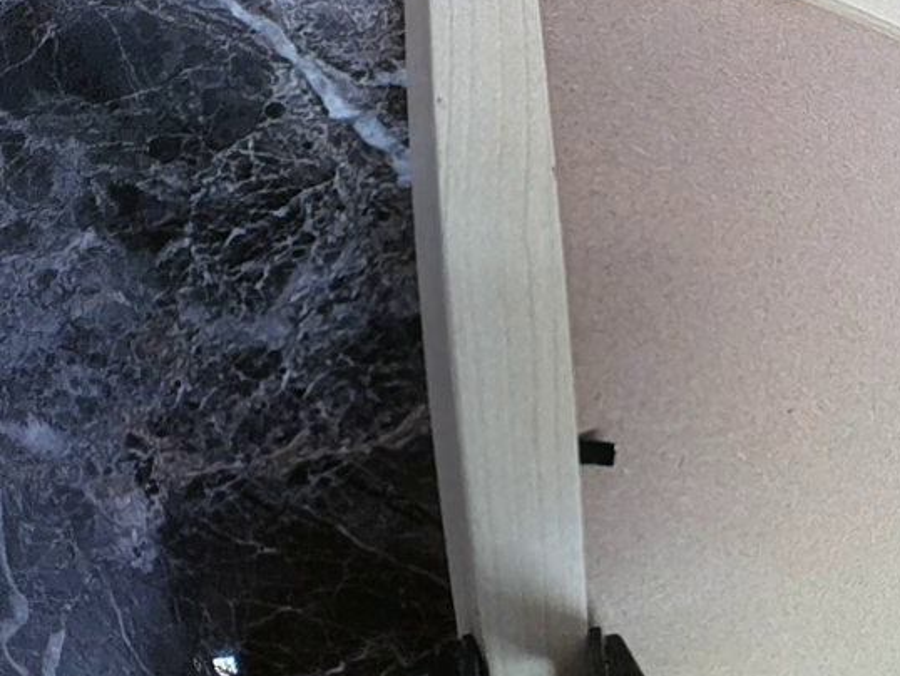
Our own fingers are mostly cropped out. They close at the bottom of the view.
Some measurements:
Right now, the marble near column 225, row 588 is 59mm from the gripper tips.
